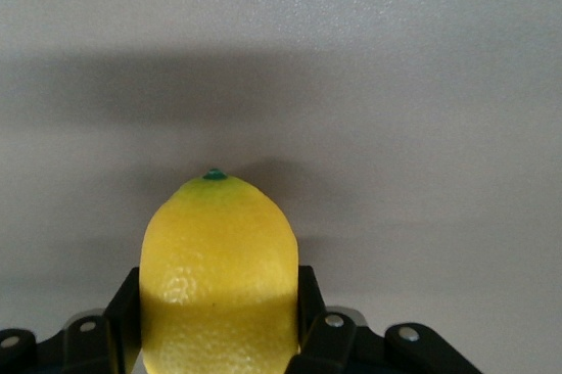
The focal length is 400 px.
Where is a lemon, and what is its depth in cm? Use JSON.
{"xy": [219, 274], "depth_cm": 12.7}
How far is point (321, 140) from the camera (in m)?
0.17
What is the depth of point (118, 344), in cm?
11.9
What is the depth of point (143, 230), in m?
0.18
